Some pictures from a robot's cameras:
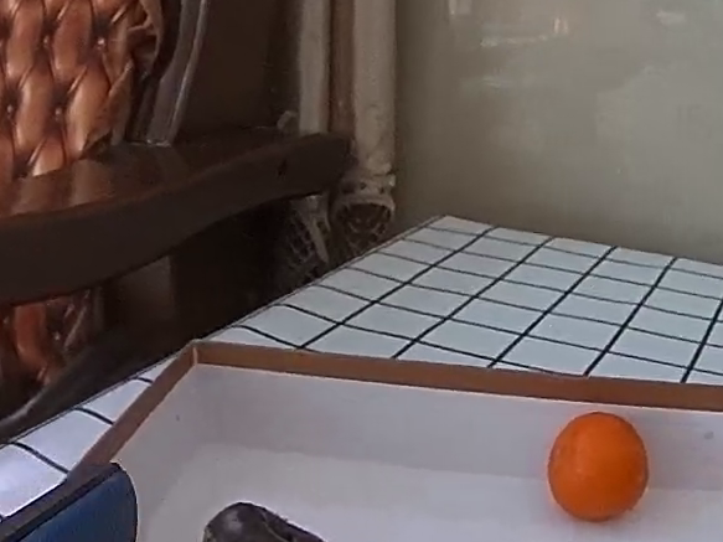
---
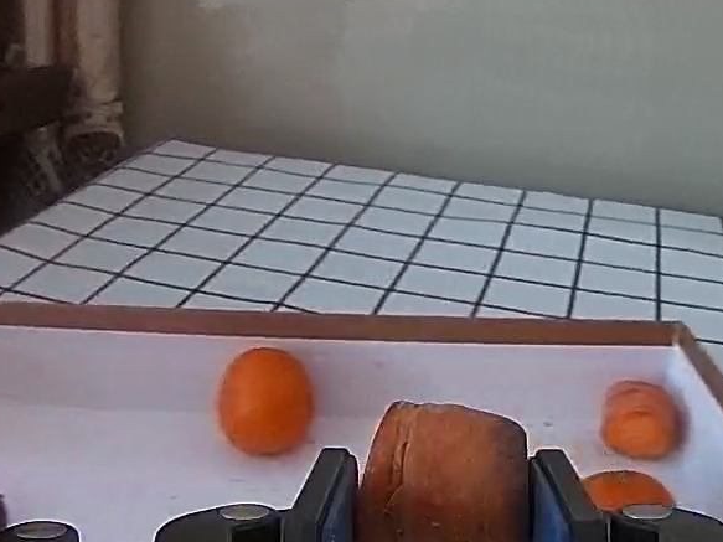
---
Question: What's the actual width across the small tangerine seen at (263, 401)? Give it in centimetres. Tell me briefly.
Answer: Roughly 3.6 cm.

